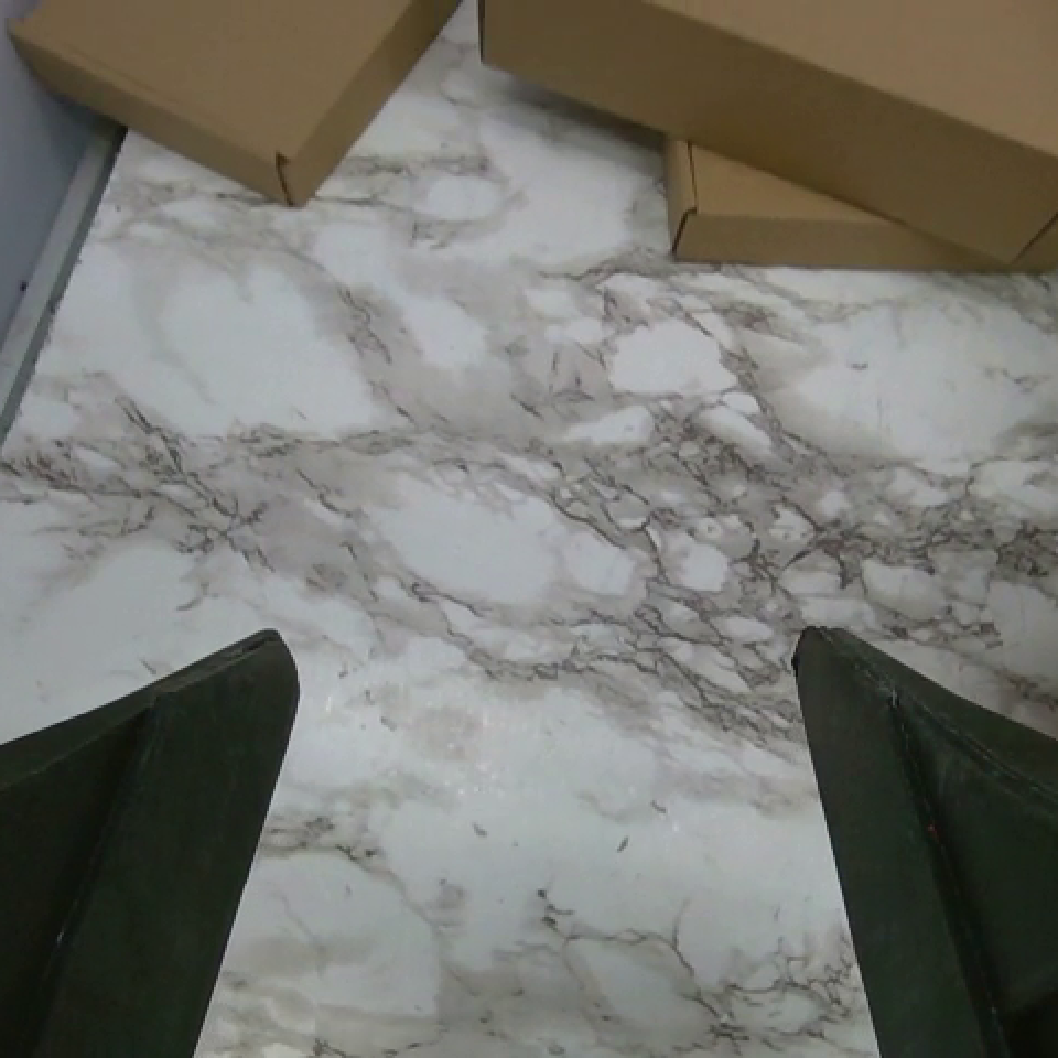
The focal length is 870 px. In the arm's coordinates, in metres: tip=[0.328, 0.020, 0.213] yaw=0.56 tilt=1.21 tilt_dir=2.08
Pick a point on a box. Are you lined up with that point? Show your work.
Box: pixel (258, 89)
Going straight down, the gripper lands at: (503, 752)
Error right in the image ~ -0.114 m
Error up in the image ~ 0.279 m
Image right, in the arm's axes = (cos(yaw), sin(yaw)) = (cos(0.56), sin(0.56)) = (0.847, 0.531)
Image up, in the arm's axes = (-sin(yaw), cos(yaw)) = (-0.531, 0.847)
Move = error right * image right + error up * image up = -0.114 * (0.847, 0.531) + 0.279 * (-0.531, 0.847) = (-0.245, 0.176) m
Goal = tip + move = (0.328, 0.020) + (-0.245, 0.176) = (0.083, 0.196) m
Length of the move = sqrt((-0.245)**2 + 0.176**2) = 0.302 m
Lined up (within 0.02 m)? 0.302 >= 0.02, so no
